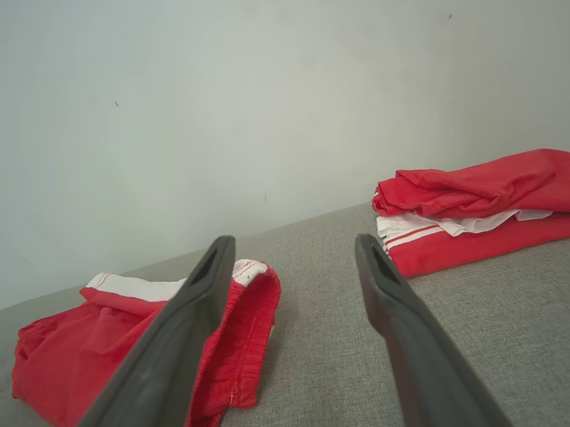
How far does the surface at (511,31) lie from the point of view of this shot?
approximately 42.8cm
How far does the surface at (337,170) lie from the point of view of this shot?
approximately 54.5cm
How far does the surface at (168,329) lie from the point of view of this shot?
approximately 7.2cm
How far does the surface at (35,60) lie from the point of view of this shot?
approximately 50.7cm
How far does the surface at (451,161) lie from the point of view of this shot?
approximately 52.0cm
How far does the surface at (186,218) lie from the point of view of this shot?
approximately 60.4cm
